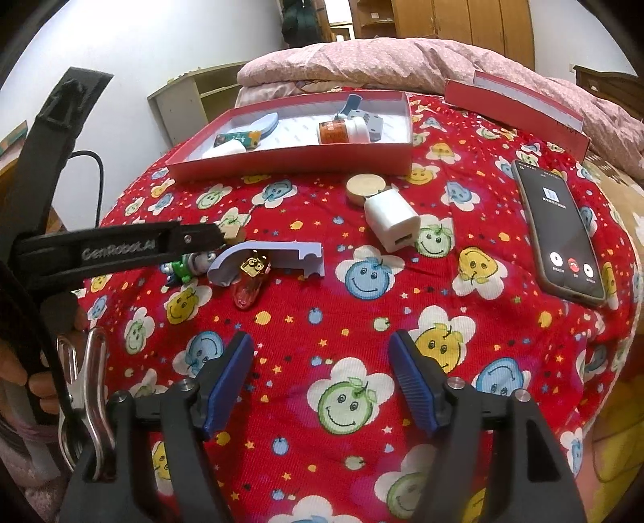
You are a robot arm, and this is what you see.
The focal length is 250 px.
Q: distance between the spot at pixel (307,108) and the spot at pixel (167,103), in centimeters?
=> 141.3 centimeters
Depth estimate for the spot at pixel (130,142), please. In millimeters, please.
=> 978 millimeters
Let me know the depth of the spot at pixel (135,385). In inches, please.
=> 4.7 inches
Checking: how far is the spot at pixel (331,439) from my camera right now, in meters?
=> 0.094 meters
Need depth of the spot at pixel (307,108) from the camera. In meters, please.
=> 0.311 meters
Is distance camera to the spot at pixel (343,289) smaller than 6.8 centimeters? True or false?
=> false
